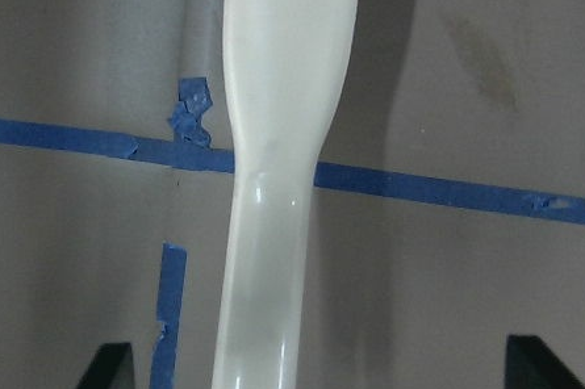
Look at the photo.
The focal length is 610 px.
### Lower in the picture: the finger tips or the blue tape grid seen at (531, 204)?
the finger tips

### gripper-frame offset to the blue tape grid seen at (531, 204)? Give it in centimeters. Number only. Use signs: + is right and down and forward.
[8.4, -2.4, 6.7]

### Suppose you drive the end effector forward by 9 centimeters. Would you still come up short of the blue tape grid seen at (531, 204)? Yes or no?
no

